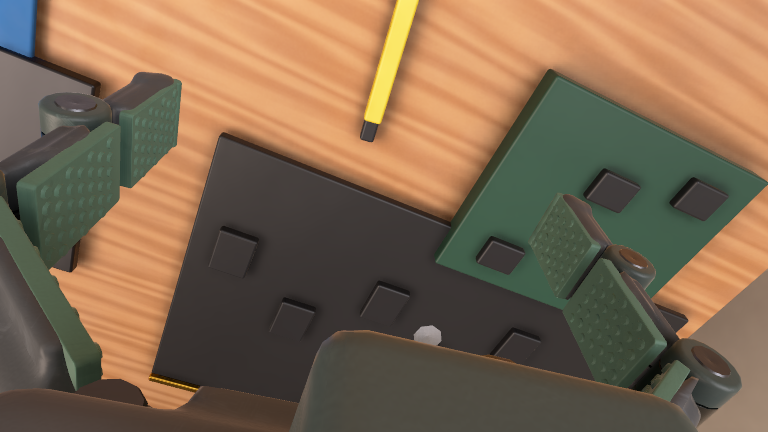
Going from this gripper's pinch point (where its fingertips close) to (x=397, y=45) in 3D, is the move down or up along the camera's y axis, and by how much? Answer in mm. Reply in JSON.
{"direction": "up", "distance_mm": 86}

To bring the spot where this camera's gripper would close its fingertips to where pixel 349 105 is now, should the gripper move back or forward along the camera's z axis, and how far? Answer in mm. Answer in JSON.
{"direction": "forward", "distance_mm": 145}

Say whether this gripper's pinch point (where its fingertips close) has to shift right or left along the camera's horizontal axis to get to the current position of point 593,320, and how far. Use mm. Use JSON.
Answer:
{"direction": "right", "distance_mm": 66}

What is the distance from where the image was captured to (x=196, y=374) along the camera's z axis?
1.465 ft

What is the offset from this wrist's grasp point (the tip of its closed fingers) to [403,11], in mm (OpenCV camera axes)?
(16, -103, 102)

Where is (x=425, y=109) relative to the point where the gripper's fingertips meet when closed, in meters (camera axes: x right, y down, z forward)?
(0.033, -0.055, 0.146)

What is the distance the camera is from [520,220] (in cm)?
34.0

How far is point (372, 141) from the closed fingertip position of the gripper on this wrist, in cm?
15.2

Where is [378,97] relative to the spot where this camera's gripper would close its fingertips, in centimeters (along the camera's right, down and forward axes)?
(0.1, -5.9, 12.9)

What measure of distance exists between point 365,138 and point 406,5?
88 millimetres

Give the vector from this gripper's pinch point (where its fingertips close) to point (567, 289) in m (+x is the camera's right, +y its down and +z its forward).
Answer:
(0.067, 0.043, -0.013)

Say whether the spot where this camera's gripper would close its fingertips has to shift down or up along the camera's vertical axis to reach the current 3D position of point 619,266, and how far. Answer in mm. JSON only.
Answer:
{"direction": "down", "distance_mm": 33}

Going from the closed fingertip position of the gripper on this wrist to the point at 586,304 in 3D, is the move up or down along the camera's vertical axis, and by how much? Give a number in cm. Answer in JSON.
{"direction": "down", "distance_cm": 4.5}

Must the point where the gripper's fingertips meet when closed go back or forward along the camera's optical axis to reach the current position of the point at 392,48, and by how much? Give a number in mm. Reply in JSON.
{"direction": "forward", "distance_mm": 113}

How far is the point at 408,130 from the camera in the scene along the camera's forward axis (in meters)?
0.33

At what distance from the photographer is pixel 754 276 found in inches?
15.64

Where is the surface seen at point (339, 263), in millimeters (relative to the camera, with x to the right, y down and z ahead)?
(-36, 38, 374)

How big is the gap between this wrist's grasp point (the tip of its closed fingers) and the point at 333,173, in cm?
17.6
